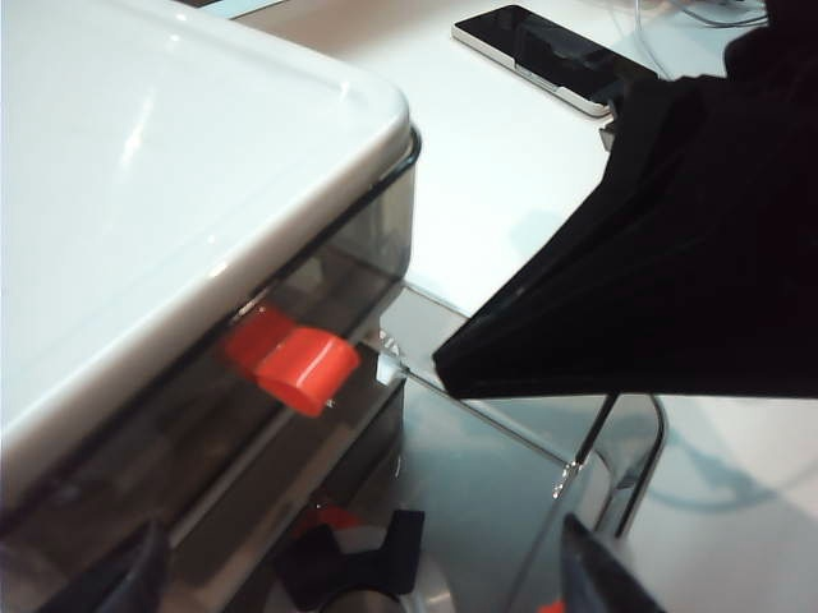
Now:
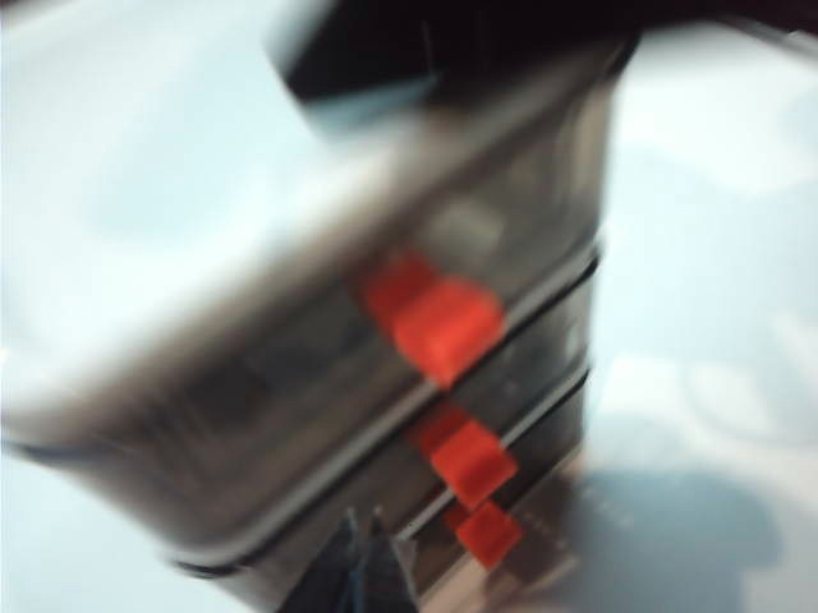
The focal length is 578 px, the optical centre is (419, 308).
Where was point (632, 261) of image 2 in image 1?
[435, 267]
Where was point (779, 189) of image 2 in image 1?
[557, 211]
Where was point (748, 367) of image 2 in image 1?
hidden
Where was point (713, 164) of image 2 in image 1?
[508, 183]
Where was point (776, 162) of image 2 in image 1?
[557, 187]
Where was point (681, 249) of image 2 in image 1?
[477, 259]
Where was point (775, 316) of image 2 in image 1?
hidden
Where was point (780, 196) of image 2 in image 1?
[557, 216]
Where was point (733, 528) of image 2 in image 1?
[499, 501]
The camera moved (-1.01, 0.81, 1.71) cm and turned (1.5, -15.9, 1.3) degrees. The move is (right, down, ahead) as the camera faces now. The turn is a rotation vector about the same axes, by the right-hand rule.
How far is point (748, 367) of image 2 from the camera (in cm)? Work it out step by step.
In image 1: hidden, so can't triangulate
Depth by eye ≈ 24.3 cm
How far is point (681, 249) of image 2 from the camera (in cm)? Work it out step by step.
In image 1: (477, 259)
Lens distortion: small
Without the rotation = (477, 259) rotated by (-1.5, 15.9, -1.3) degrees = (647, 268)
Shift in x = 647 - 681 = -34 px
Pixels from centre = 647 - 419 = 228 px
Depth = (focal length · move right - pixels from centre · move ahead) / shift = (578 · (-1.01) - 228 · 1.71) / (-34) = (-583.78 - 389.88) / (-34) = -973.66 / (-34) = 28.6 cm
